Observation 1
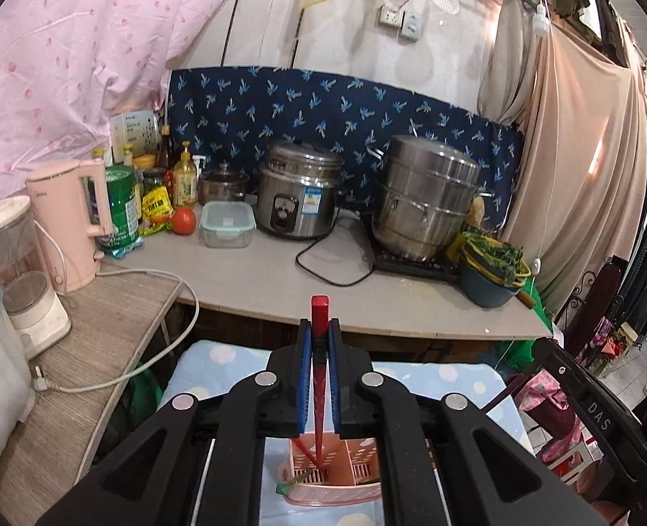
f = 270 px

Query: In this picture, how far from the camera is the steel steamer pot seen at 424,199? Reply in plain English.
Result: The steel steamer pot seen at 424,199 lies at roughly 0.638 meters from the camera.
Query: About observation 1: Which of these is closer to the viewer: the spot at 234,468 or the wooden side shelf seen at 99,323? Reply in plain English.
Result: Of the spot at 234,468 and the wooden side shelf seen at 99,323, the camera is closer to the spot at 234,468.
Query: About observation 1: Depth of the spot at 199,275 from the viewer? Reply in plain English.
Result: From where the picture was taken, the spot at 199,275 is about 0.568 meters away.
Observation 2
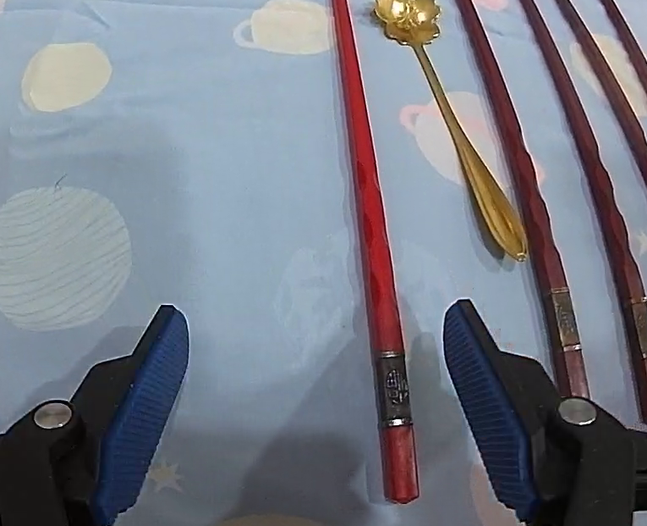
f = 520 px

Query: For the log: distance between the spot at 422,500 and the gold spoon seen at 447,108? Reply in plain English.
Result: The vector from the spot at 422,500 to the gold spoon seen at 447,108 has a length of 0.129 meters.
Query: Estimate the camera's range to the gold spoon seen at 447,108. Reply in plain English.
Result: The estimated depth of the gold spoon seen at 447,108 from the camera is 0.175 meters.
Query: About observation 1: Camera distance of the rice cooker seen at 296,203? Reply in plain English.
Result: The rice cooker seen at 296,203 appears at a camera distance of 0.715 meters.
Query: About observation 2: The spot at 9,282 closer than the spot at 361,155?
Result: yep
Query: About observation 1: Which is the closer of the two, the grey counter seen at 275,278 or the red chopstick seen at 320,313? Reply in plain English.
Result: Measured from the camera, the closer of the grey counter seen at 275,278 and the red chopstick seen at 320,313 is the red chopstick.
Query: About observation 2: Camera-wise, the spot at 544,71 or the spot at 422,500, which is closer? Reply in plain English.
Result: Between the spot at 544,71 and the spot at 422,500, the one that comes first in depth is the spot at 422,500.
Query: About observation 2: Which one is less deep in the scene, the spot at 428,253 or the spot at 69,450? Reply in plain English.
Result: For the spot at 428,253 versus the spot at 69,450, closer to the camera is the spot at 69,450.
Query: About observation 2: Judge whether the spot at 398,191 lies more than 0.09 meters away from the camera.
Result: yep
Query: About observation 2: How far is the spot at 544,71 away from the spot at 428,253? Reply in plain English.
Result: distance from the spot at 544,71 to the spot at 428,253 is roughly 0.102 meters
